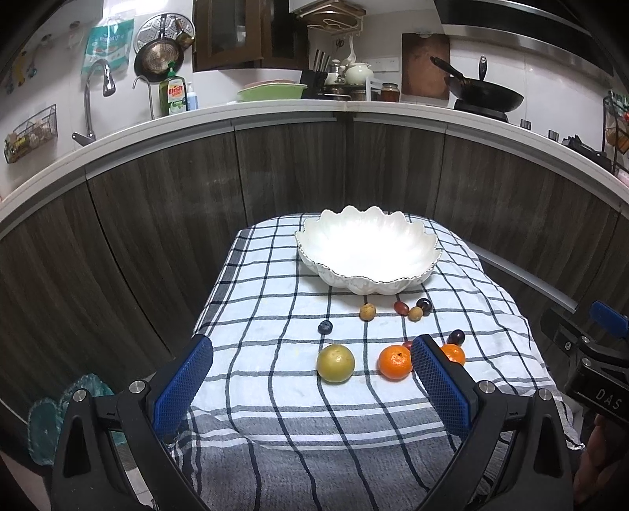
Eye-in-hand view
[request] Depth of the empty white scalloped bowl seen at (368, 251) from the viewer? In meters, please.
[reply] I'd estimate 0.521 m.
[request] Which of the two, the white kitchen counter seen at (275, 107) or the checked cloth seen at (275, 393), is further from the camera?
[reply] It's the white kitchen counter.
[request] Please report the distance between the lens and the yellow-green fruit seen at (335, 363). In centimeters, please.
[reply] It's roughly 26.5 cm from the lens.
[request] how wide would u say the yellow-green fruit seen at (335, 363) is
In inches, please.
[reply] Around 1.8 in, I'd say.
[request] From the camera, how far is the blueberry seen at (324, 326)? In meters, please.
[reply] That's 0.346 m.
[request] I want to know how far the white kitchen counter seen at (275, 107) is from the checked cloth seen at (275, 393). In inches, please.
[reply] About 26.5 in.
